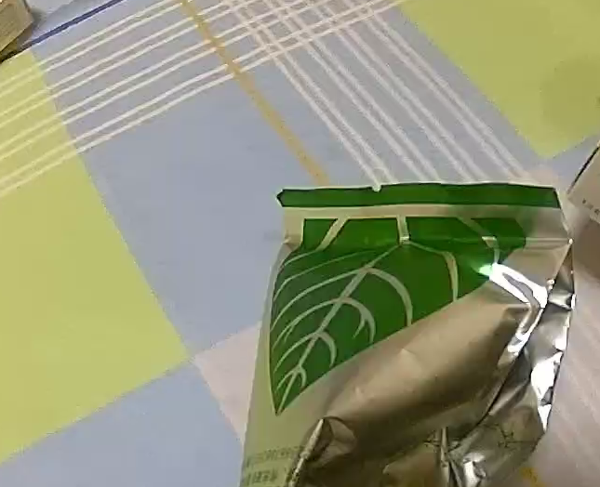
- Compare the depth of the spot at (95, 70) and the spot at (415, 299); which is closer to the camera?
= spot at (415, 299)
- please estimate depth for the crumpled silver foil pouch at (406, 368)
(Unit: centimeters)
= 12.2
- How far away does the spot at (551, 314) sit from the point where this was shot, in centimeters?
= 13.0
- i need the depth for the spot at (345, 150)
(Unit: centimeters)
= 25.2
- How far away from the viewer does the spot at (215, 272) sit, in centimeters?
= 23.1
